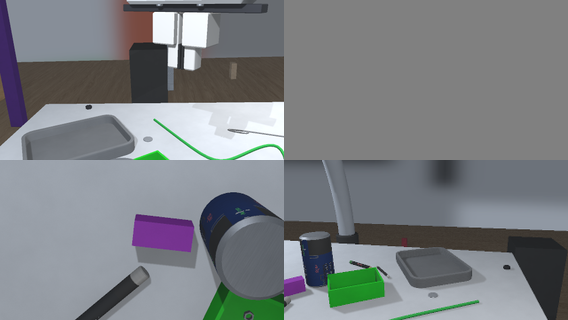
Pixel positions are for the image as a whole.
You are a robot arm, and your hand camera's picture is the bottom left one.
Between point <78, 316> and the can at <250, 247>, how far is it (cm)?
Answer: 21.8 cm
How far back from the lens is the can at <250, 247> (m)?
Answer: 0.297 m
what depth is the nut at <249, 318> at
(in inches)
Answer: 17.3 in
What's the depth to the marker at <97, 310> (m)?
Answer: 0.430 m
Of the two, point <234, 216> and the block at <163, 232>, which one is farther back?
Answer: the block at <163, 232>
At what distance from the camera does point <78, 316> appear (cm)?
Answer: 44.1 cm
